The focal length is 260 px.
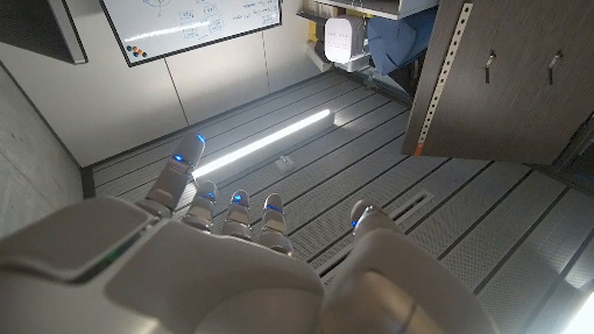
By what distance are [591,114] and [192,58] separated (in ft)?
8.578

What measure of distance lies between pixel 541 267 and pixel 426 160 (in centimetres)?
82.8

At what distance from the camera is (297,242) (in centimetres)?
148.2

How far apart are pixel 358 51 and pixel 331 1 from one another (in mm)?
407

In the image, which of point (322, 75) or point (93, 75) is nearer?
point (93, 75)

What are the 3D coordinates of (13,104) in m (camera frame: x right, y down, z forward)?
(-1.608, -0.327, 1.436)

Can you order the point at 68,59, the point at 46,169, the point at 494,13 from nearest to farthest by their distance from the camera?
the point at 68,59 < the point at 494,13 < the point at 46,169

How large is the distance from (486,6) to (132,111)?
7.685 feet

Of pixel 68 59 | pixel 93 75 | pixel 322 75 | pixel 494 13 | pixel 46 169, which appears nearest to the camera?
pixel 68 59

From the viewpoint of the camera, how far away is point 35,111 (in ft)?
5.541

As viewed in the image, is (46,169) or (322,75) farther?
(322,75)

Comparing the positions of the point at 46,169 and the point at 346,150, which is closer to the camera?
the point at 46,169

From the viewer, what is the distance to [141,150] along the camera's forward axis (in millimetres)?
2142

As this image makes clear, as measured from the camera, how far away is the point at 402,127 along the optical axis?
221.0 centimetres

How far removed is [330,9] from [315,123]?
2.900ft

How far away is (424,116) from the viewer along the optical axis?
171.5cm

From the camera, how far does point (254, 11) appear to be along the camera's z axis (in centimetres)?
194.7

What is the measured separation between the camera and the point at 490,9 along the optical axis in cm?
127.3

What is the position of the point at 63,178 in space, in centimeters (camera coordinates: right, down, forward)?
(-150.5, 7.1, 162.3)

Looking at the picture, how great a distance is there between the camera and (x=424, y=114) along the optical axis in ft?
5.593

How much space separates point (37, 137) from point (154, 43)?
87.8 cm

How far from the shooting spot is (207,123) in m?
2.379

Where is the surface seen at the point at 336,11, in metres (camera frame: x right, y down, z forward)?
(0.311, -1.160, 2.138)
